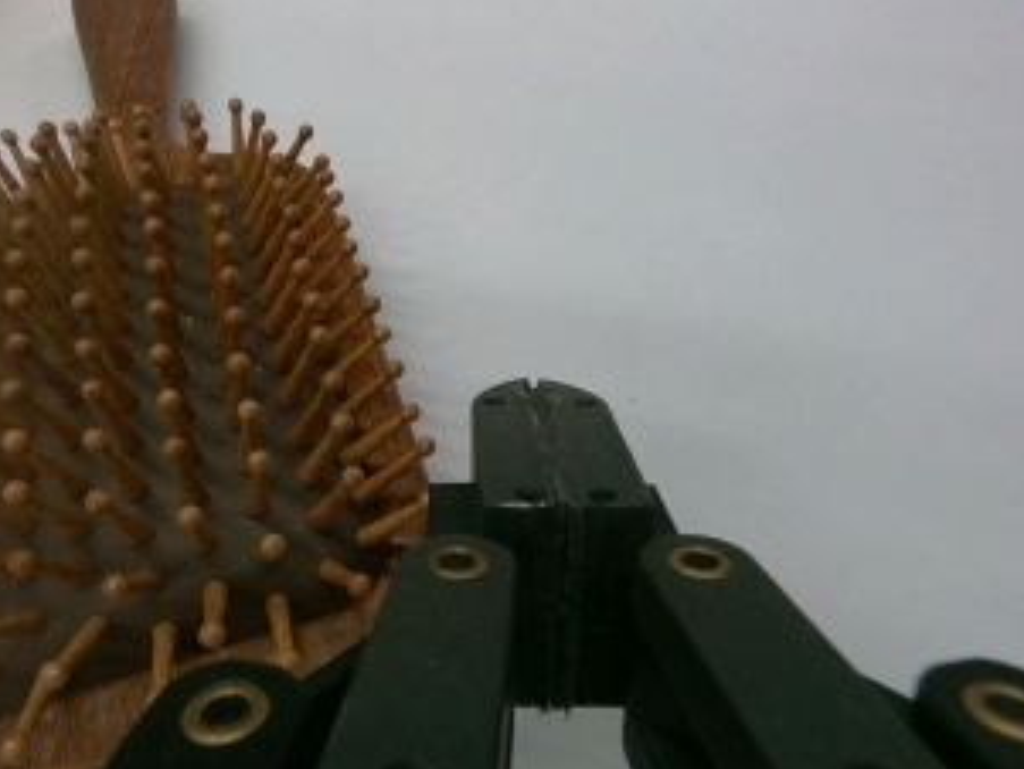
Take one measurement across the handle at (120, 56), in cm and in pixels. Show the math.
True size ≈ 2.3 cm
Endpoints: (86, 56), (171, 56)
Size in pixels = 171 - 86 = 85 px
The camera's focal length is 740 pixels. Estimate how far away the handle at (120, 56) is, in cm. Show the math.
Distance from the camera = focal length * true size / size in pixels = 740 * 2.3 / 85 = 20.0 cm
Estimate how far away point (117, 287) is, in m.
0.125
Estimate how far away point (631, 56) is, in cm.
23.0
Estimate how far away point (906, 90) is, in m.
0.220
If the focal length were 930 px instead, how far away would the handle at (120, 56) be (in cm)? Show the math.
Distance from the camera = focal length * true size / size in pixels = 930 * 2.3 / 85 = 25.2 cm
